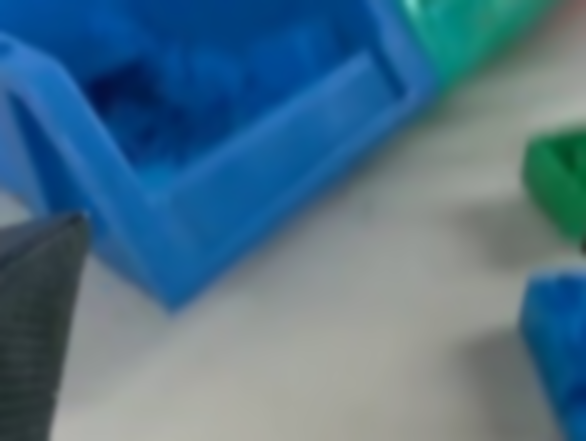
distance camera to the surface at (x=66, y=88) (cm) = 17.9
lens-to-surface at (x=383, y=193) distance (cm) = 24.8
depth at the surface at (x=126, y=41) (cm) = 30.3
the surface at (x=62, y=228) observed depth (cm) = 9.3
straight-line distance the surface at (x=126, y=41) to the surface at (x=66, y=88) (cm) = 13.2
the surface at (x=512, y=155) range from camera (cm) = 25.9
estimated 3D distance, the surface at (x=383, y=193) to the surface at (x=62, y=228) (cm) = 16.7
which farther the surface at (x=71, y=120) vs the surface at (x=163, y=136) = surface at (x=163, y=136)
